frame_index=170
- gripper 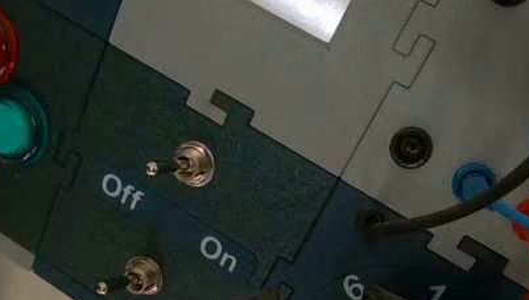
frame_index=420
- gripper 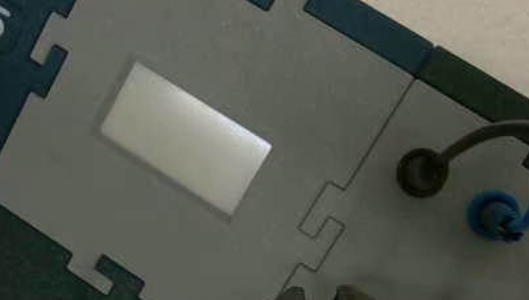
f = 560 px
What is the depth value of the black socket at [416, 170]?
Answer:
About 6.0 inches from the camera.
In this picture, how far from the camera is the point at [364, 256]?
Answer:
It's 6.3 inches away.
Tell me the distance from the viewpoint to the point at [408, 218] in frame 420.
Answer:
About 6.2 inches from the camera.
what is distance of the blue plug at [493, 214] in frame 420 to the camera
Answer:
Roughly 5.9 inches from the viewpoint.
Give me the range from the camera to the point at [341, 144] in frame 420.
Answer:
The depth is 6.3 inches.
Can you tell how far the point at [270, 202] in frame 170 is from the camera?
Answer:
Estimated at 8.0 inches.
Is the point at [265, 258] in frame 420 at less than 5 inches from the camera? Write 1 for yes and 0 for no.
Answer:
0
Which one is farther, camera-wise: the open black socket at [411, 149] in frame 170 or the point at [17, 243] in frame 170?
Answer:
It would be the point at [17, 243] in frame 170.
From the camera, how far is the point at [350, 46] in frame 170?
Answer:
About 7.3 inches.
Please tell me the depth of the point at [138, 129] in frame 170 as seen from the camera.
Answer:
8.5 inches or so.
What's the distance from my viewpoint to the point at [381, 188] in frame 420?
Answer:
6.2 inches from the camera.
